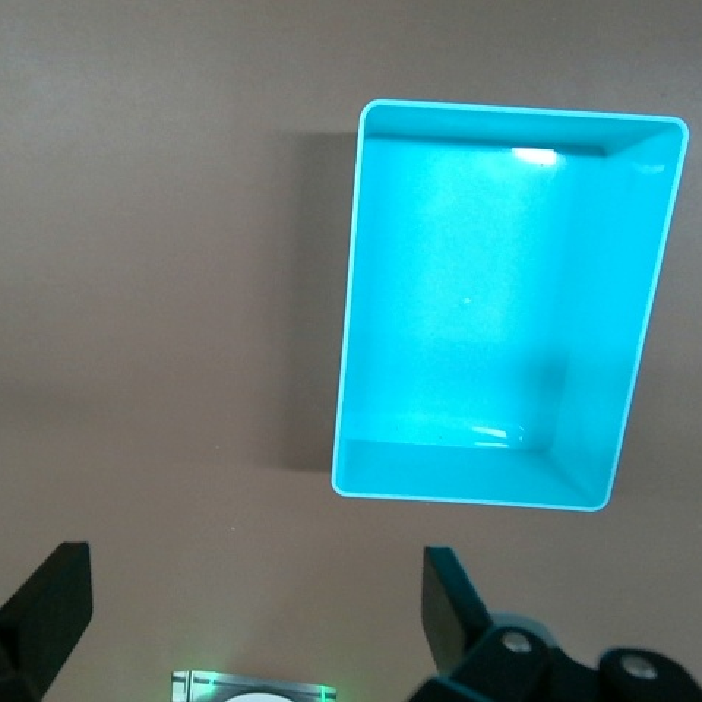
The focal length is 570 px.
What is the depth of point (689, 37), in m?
0.48
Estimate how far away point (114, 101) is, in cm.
50.9
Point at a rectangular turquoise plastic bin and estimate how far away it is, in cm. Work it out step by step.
Position in the image: (508, 233)
Opposite edges: (348, 294), (648, 317)
Size in pixels = √((648 - 348)² + (317 - 294)²) = 301 px
True size ≈ 25.0 cm
Distance = focal length · true size / size in pixels = 570 · 25.0 / 301 = 47.3 cm
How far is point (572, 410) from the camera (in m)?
0.53
